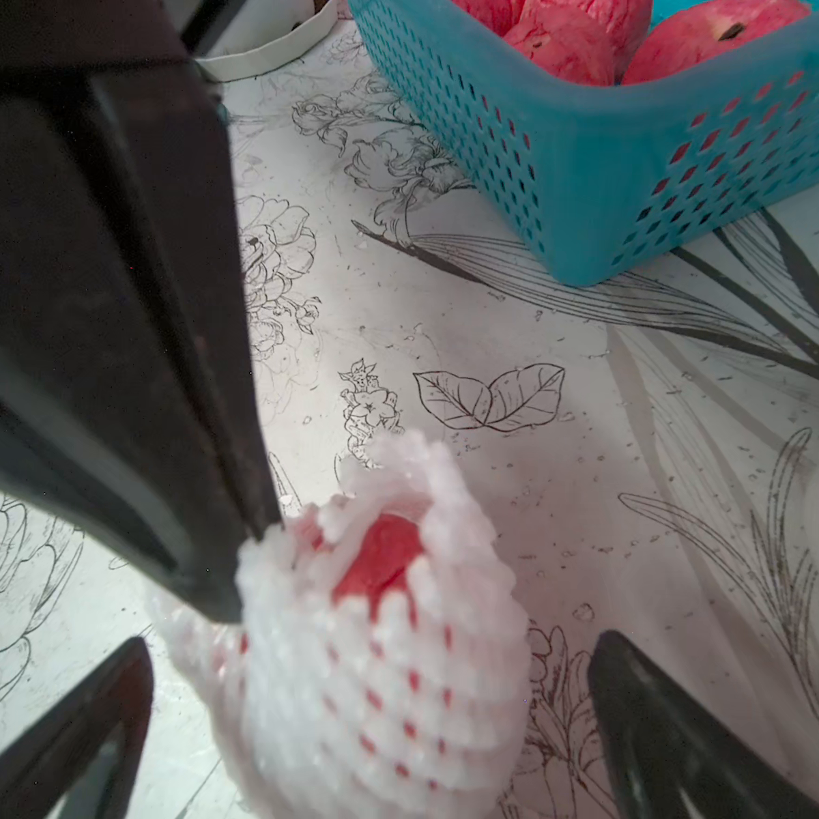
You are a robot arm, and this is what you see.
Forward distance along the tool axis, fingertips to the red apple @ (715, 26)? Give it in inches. 6.5 in
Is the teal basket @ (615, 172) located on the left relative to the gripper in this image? no
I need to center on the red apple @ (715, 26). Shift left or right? right
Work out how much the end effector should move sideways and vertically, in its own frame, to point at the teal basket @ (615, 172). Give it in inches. right 3.0 in, then up 3.3 in
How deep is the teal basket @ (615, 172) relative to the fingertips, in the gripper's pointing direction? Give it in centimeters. 10.0 cm
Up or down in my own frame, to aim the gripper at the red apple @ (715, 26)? up
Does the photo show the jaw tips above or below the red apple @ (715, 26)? below
